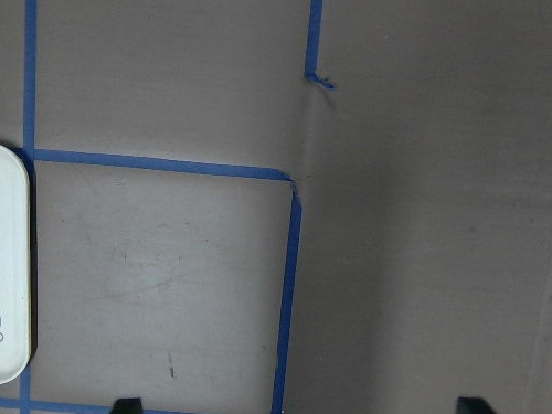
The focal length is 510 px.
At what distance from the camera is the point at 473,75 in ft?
1.465

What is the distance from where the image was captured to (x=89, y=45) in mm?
436

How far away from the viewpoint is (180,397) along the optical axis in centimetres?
47.8

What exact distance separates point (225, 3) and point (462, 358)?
0.383 m

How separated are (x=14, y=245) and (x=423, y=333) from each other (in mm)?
381

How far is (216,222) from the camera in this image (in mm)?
458

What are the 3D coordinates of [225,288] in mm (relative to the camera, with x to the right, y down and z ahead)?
(-46, 75, 466)

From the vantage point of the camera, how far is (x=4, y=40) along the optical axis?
0.434 meters

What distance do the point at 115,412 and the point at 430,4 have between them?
1.365 feet

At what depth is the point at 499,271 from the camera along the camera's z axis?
46.9cm

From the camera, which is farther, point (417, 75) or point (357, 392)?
point (357, 392)

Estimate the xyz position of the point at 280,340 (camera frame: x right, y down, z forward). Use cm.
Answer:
(0.5, 12.5, 47.3)

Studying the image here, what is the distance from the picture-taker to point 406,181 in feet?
1.499

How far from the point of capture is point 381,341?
476 mm

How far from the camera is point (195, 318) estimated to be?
46.9 cm

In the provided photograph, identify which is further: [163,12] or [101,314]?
[101,314]

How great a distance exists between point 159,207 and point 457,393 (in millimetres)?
329

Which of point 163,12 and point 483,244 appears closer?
point 163,12

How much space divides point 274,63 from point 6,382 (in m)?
0.385

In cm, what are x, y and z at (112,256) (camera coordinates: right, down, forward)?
(-14.9, 4.5, 46.0)

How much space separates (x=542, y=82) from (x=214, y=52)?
0.927ft
